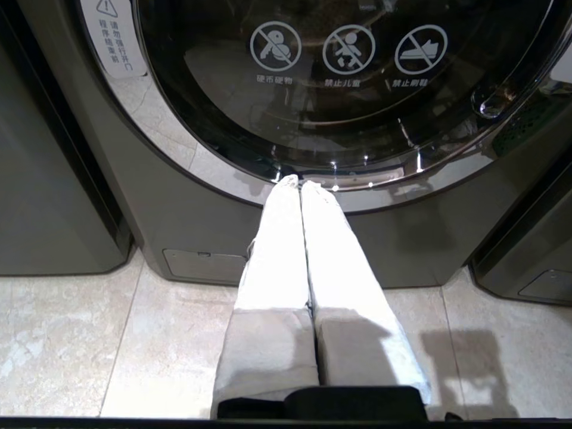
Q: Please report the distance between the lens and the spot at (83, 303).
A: Its depth is about 0.835m.
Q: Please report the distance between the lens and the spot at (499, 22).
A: Its depth is about 0.406m.
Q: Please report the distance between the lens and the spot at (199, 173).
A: Its depth is about 0.546m.
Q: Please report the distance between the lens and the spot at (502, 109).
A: Its depth is about 0.481m.
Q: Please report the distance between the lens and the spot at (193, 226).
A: Its depth is about 0.675m.
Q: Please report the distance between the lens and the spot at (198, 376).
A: Its depth is about 0.761m.
